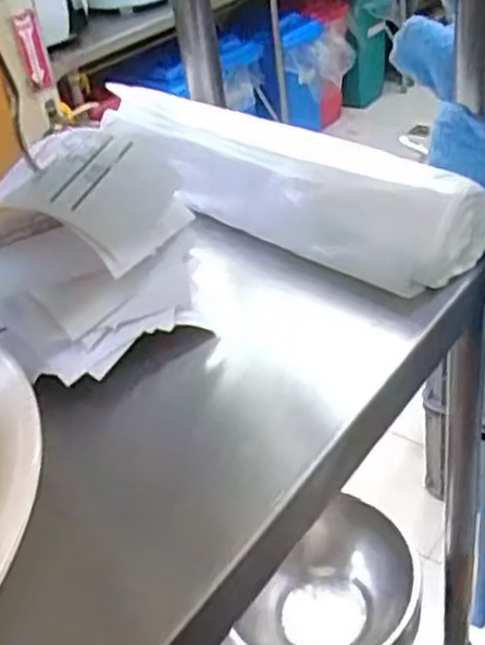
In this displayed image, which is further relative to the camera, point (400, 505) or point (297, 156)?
point (400, 505)

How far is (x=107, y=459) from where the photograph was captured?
1.199 ft

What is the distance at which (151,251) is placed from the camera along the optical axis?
35.0 centimetres

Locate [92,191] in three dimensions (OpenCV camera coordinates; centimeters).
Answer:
(-6.4, -5.7, 34.3)

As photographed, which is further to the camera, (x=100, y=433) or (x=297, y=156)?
(x=297, y=156)

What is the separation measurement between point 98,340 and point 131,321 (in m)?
0.017

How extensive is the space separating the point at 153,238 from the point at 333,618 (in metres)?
0.497

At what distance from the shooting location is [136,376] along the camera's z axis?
36.3 centimetres

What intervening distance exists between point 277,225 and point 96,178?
0.113 meters

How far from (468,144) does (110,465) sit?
0.243 m

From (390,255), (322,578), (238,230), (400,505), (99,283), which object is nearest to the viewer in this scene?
(99,283)

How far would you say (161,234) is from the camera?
14.09 inches

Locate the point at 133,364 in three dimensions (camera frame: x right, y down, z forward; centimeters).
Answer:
(-4.9, 1.9, 36.1)

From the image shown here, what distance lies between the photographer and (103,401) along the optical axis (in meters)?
0.358

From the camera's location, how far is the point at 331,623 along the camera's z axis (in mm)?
722

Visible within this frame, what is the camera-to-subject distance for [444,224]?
368 millimetres

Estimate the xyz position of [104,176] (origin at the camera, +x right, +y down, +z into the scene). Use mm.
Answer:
(-61, -65, 352)

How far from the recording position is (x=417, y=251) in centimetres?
37.7

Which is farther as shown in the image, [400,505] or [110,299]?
[400,505]

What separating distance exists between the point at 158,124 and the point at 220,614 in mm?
310

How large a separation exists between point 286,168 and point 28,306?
0.157 metres

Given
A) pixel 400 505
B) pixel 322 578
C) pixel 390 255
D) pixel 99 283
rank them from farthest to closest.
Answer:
1. pixel 400 505
2. pixel 322 578
3. pixel 390 255
4. pixel 99 283

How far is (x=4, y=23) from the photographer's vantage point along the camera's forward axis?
6.902 ft
